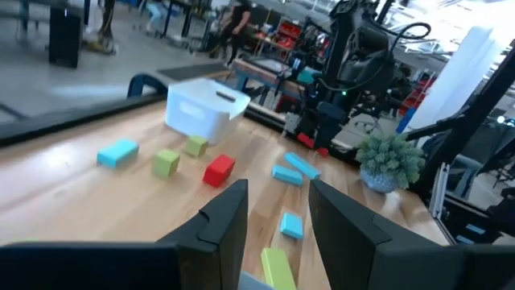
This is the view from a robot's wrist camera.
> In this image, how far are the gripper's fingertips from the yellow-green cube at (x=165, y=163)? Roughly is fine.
about 31 cm
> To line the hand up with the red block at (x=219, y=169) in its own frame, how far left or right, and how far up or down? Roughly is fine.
7 cm left; 12 cm down
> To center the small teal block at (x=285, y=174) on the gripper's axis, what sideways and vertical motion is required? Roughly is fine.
4 cm right; 17 cm down
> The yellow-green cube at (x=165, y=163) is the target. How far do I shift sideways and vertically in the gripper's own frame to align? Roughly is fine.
15 cm left; 10 cm down
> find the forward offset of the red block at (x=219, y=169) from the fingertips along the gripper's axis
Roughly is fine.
about 28 cm
